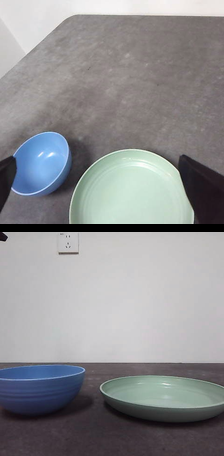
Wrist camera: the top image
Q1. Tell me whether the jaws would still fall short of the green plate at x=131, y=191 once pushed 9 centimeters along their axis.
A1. Yes

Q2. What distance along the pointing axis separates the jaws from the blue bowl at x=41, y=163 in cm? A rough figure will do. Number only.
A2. 31

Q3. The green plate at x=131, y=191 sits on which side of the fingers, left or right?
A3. right

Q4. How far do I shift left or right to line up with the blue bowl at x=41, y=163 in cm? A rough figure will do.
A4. left by 12

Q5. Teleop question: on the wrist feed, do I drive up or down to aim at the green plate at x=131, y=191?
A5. down

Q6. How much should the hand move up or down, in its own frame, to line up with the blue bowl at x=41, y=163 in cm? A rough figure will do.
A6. down by 22

